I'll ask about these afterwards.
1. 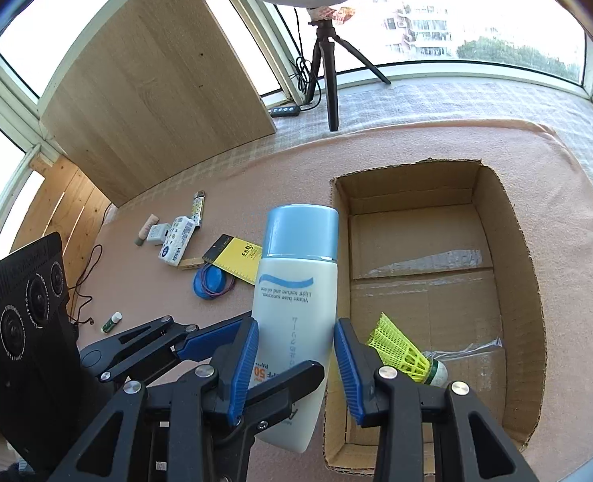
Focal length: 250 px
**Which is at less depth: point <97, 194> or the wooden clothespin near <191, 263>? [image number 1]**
The wooden clothespin near <191, 263>

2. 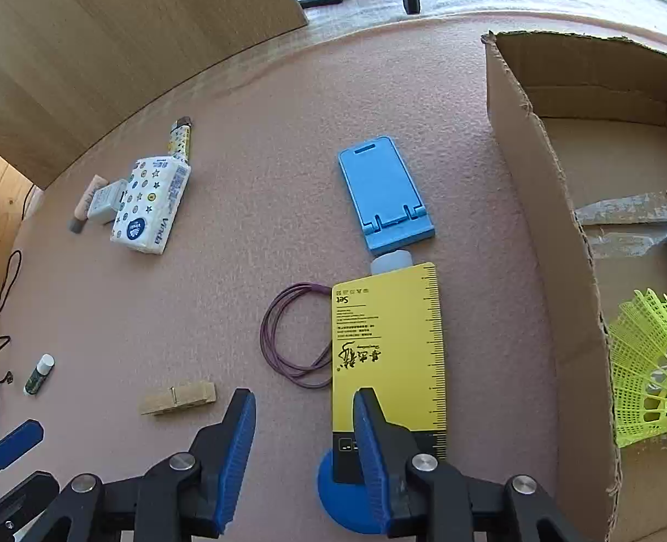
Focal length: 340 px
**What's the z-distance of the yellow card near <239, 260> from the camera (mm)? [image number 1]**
About 310 mm

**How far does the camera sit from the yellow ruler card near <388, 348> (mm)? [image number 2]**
About 142 mm

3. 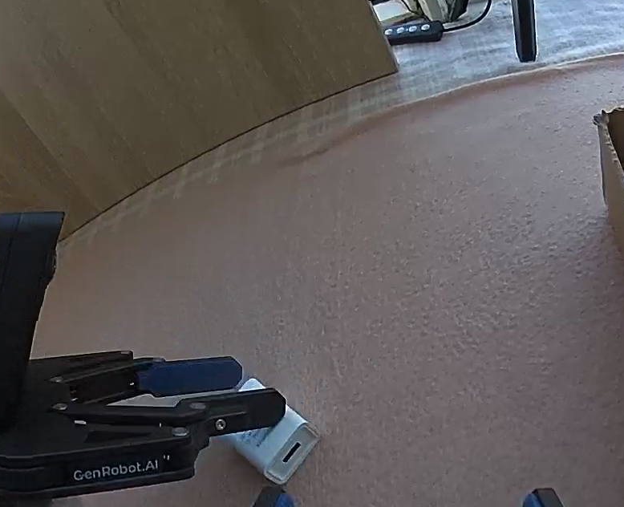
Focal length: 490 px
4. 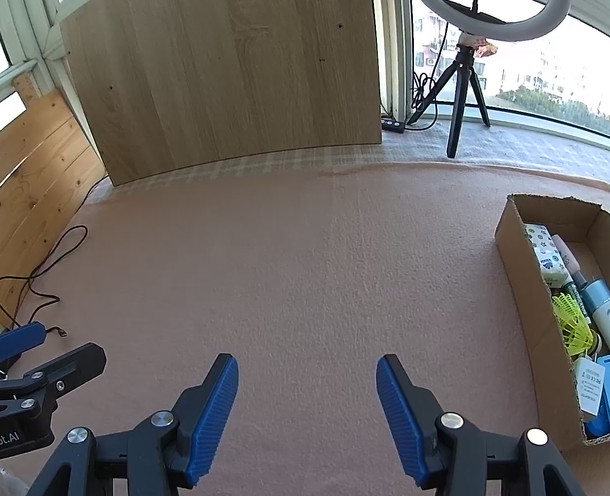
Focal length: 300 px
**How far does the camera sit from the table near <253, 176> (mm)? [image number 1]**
About 395 mm

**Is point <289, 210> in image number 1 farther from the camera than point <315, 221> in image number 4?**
No

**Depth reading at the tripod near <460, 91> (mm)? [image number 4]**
About 402 mm

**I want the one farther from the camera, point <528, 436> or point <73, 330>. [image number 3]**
Point <73, 330>

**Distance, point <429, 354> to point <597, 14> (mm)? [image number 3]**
About 375 mm

